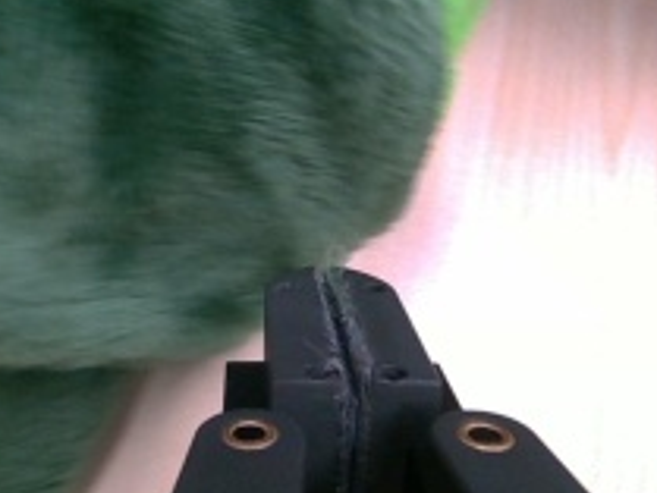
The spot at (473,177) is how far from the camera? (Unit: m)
0.197

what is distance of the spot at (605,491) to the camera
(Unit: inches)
6.4

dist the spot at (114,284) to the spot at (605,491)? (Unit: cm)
12.3

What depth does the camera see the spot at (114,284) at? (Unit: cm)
11.4

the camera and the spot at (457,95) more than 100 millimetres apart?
yes

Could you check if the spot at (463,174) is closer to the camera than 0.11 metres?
no

